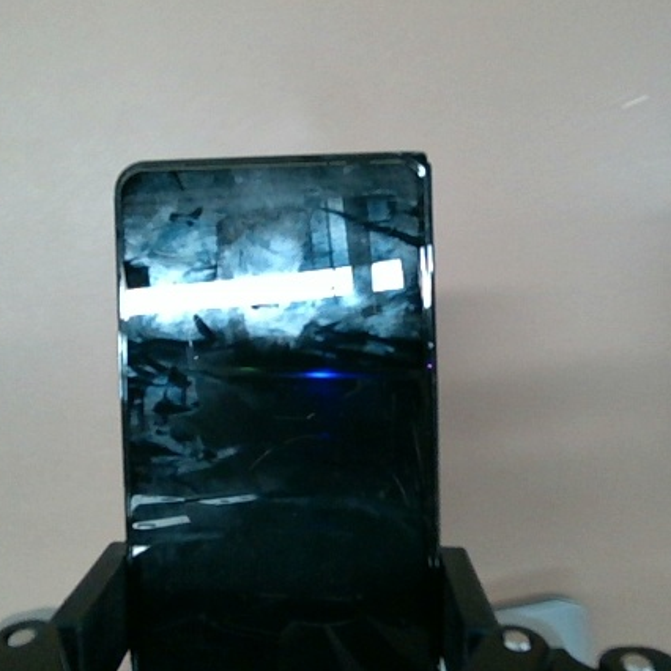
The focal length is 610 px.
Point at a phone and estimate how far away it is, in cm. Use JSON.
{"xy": [278, 385], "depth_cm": 15.0}
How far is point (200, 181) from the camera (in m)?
0.152
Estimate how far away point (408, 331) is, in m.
0.150
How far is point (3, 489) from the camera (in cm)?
35.6
